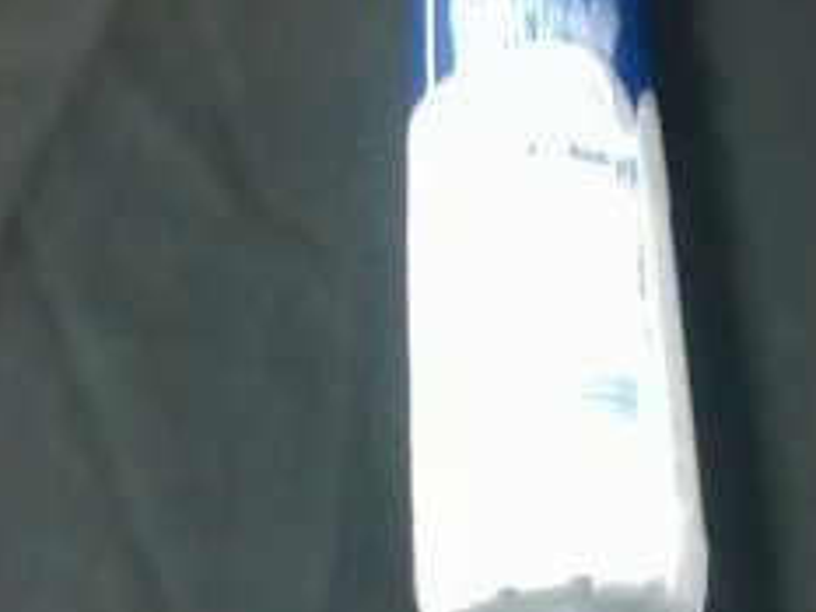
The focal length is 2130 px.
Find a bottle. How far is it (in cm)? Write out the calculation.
Position in the image: (551, 421)
Endpoints: (409, 230), (672, 220)
Apparent size = sqrt((672 - 409)**2 + (230 - 220)**2) = 263 px
Real size ~ 4.8 cm
Distance from the camera = focal length * real size / apparent size = 2130 * 4.8 / 263 = 38.9 cm
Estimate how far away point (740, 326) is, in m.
0.424
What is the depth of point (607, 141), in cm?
39.1
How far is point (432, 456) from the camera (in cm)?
37.0
